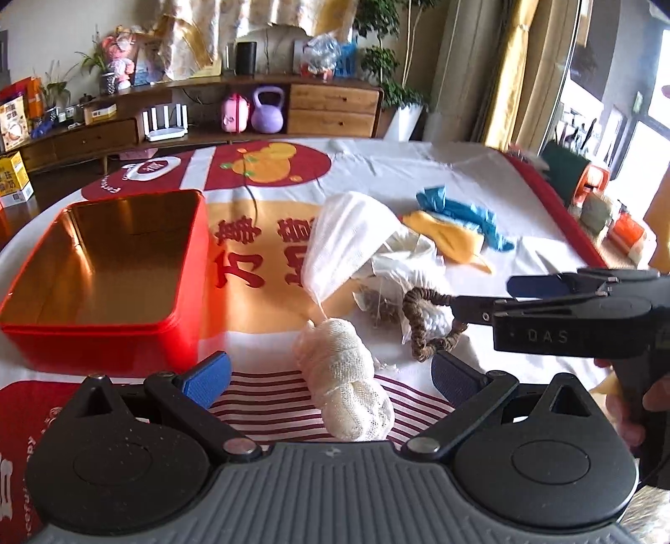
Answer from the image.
the spot at [172, 211] or the spot at [362, 362] nearer to camera
(A) the spot at [172, 211]
(B) the spot at [362, 362]
-> B
How far is the spot at [458, 180] away from the spot at [131, 73]?
(A) 0.856 m
(B) 1.900 m
(C) 1.275 m
(D) 0.575 m
-> B
Could you estimate how far the spot at [296, 214] is from the camera?
(A) 0.397 m
(B) 0.218 m
-> A
Say the depth of the spot at [131, 73].
(A) 0.596 m
(B) 1.270 m
(C) 2.706 m
-> B
i need the depth for the spot at [458, 180]
(A) 0.566 m
(B) 1.085 m
-> A
Please compute the straight-line distance between the spot at [296, 214] and the spot at [362, 362].
(A) 0.160 m
(B) 0.102 m
(C) 0.250 m
-> C
